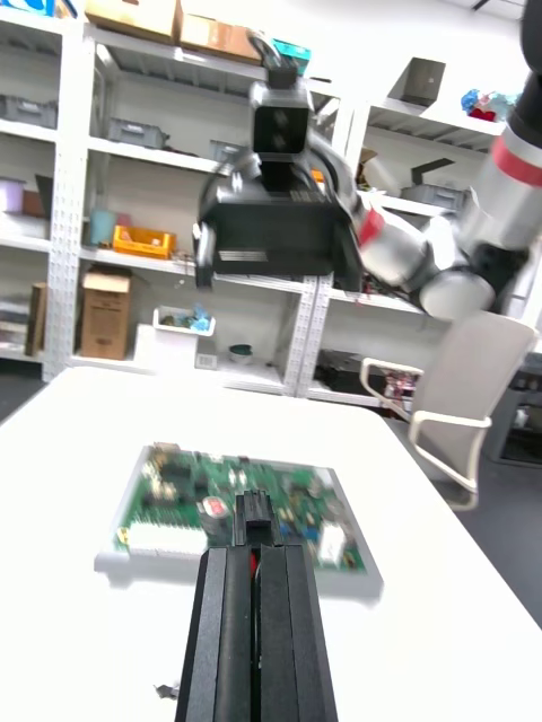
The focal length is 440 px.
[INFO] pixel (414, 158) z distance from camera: 281 centimeters.
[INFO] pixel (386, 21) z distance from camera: 259 centimeters.
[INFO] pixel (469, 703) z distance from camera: 36 centimeters.
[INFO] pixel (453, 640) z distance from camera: 41 centimeters.
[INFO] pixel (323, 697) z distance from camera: 7 centimeters.
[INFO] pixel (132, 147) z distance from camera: 223 centimeters.
